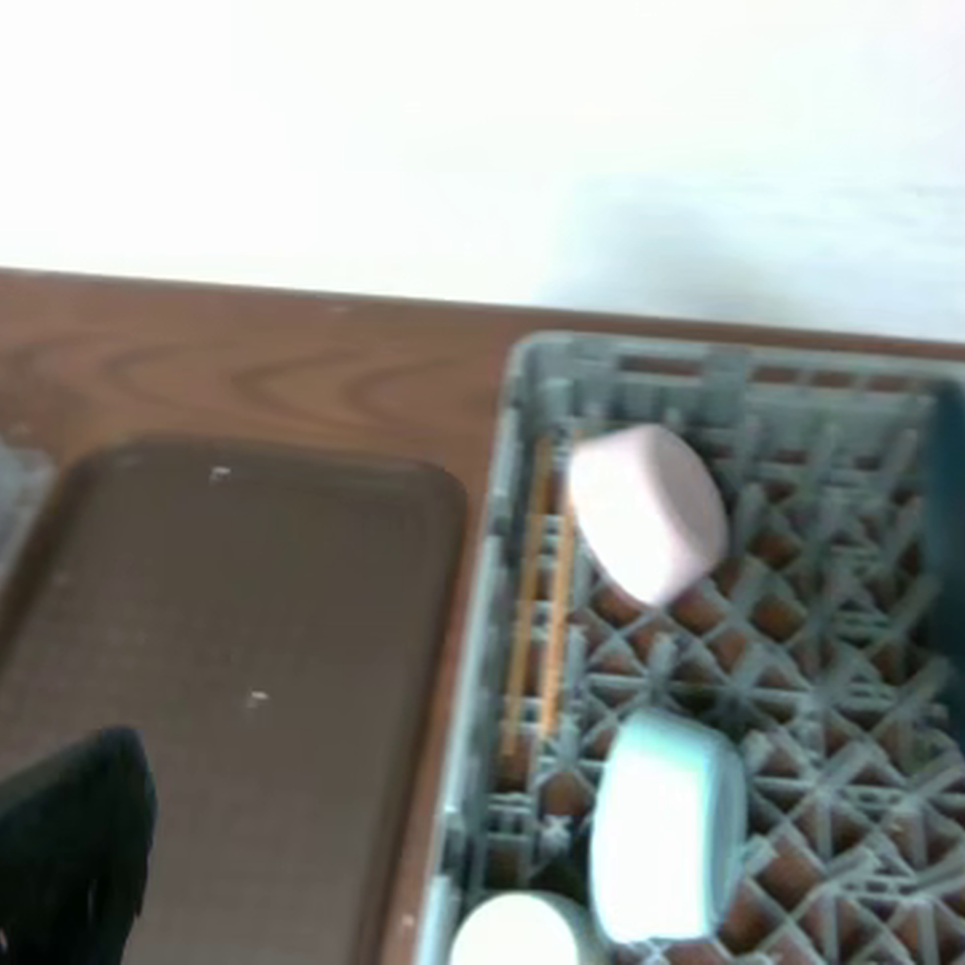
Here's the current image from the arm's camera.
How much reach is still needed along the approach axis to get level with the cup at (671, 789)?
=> 24.6cm.
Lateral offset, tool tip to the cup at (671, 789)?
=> 4.9cm to the right.
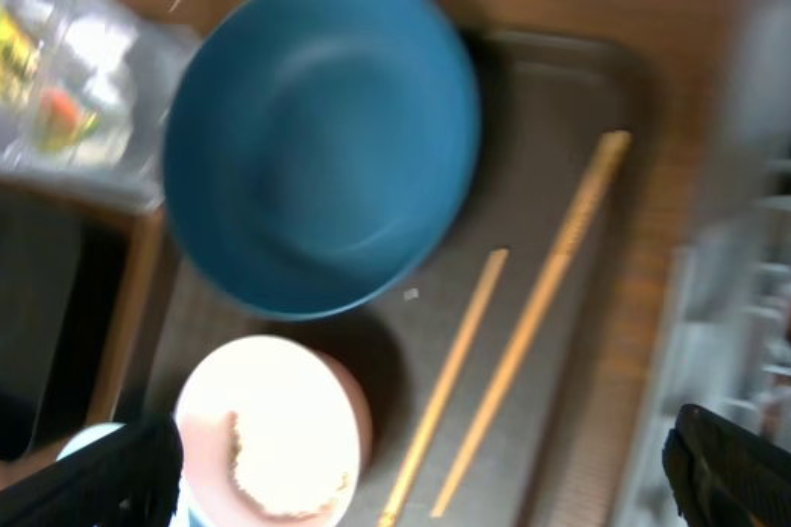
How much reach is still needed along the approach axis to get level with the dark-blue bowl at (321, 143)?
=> 26.0cm.
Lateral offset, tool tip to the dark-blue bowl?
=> 6.5cm to the left.
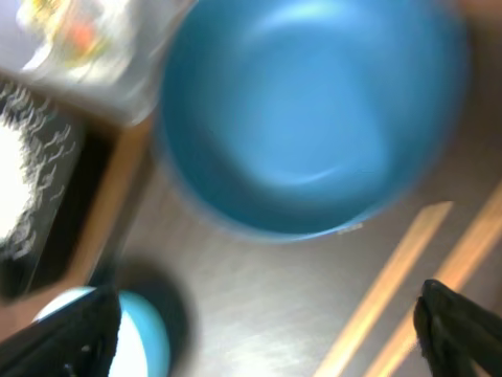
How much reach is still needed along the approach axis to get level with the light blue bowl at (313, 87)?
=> 20.5cm.
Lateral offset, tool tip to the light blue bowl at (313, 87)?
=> 3.9cm to the right.
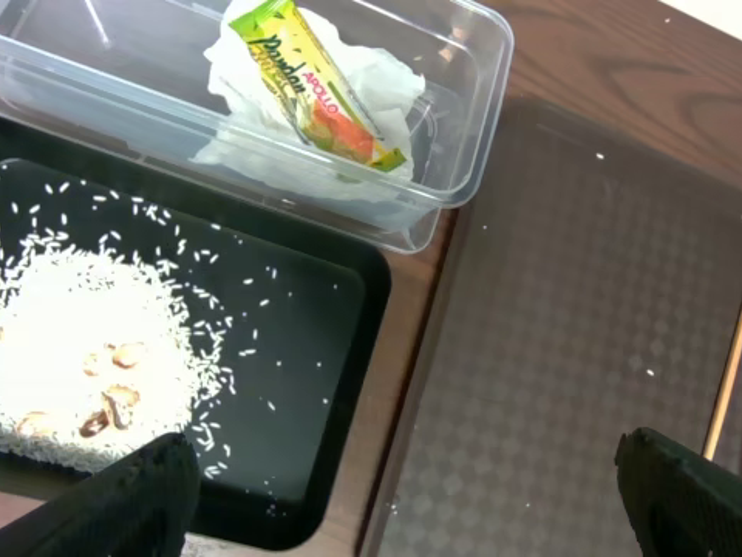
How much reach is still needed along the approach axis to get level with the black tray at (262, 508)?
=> 14.5cm.
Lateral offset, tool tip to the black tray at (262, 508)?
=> 8.8cm to the left.
